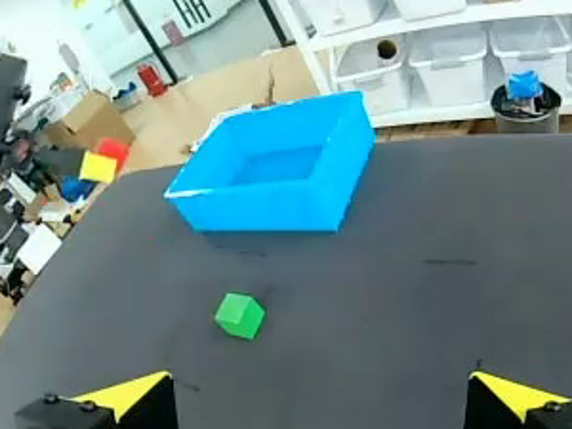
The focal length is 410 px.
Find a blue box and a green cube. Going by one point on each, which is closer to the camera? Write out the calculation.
Blue box: at (250, 212), depth ≈ 43.9 cm
Green cube: at (241, 315), depth ≈ 35.1 cm
Comparison: 35.1 < 43.9
Closer to the camera: green cube
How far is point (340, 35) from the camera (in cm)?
138.9
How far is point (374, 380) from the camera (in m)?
0.29
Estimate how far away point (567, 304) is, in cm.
26.9
